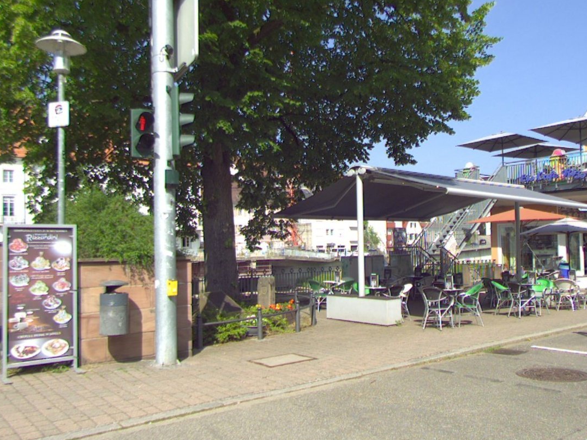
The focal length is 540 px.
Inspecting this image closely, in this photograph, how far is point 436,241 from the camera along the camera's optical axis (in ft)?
69.9

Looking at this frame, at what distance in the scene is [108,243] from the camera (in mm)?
7163

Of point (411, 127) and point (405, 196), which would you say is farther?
point (405, 196)

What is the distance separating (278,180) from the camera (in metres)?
17.5

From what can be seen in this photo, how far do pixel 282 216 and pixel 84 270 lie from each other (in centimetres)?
843

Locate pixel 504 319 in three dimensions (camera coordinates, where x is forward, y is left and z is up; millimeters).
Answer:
(11532, -4582, -2078)

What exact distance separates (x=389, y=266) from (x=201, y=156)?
6510 millimetres

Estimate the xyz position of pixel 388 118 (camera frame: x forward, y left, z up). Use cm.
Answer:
(1288, -226, 234)

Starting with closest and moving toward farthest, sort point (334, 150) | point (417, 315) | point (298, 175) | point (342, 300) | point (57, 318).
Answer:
1. point (57, 318)
2. point (342, 300)
3. point (417, 315)
4. point (334, 150)
5. point (298, 175)

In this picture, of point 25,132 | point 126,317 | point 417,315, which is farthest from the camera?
point 417,315

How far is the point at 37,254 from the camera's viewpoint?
6.56m

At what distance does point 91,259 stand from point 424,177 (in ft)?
26.1

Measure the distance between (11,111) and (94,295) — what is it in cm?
466

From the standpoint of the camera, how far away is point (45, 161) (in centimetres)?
1153

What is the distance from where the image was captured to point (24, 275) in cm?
647

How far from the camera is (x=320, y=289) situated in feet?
48.7

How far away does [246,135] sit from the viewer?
1184cm

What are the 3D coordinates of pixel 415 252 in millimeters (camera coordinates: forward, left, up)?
(18448, -4227, -1063)

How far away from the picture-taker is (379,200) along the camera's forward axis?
49.1 ft

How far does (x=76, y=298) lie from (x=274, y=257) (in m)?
60.6

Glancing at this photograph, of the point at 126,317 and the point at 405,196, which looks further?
the point at 405,196

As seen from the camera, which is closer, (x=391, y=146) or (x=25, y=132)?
(x=25, y=132)

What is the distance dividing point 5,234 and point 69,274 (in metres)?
0.85
